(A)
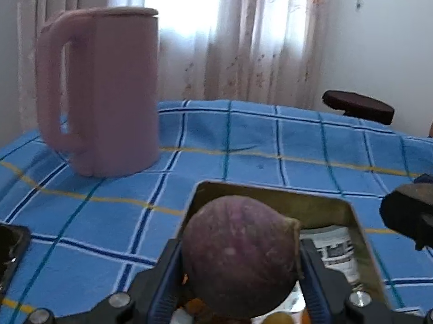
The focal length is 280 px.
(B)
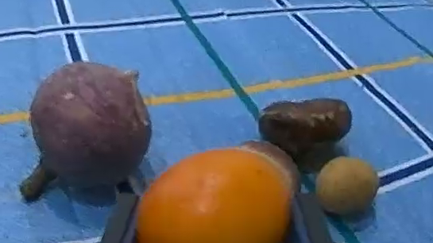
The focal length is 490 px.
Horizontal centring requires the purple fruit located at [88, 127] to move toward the right.
